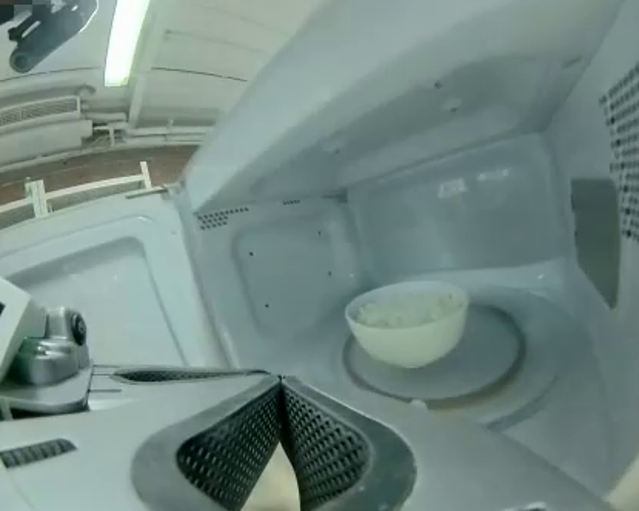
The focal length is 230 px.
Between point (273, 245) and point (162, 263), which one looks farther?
point (273, 245)

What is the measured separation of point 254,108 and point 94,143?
10.291 ft

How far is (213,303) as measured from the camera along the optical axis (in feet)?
0.674

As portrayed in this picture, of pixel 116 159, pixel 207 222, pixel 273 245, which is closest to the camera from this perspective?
pixel 207 222

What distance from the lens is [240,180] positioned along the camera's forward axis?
170 mm

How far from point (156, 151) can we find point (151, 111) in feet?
1.684

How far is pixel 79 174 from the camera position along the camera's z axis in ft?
5.684

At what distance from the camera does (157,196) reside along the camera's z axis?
179 mm

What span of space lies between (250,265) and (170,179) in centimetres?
309.0

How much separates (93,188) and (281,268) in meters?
2.351

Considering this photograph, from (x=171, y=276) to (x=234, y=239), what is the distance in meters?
0.081

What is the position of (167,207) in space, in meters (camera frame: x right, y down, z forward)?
(-0.138, -0.046, 0.185)

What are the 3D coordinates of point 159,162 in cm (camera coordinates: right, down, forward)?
(-199.7, -122.4, 245.3)

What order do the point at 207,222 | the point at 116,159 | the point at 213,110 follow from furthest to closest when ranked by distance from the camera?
the point at 213,110 > the point at 116,159 > the point at 207,222

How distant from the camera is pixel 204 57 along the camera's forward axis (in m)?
1.771

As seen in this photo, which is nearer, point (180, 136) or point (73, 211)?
point (73, 211)

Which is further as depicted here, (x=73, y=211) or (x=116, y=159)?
(x=116, y=159)

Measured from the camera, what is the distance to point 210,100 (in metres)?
2.506

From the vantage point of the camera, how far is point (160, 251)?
179 mm

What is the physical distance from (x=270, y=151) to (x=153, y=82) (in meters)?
2.916

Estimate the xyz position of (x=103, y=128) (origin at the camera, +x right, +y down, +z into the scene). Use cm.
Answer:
(-214.5, -135.8, 162.9)

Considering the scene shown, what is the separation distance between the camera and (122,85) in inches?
48.60

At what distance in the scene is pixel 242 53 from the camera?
191.9 centimetres
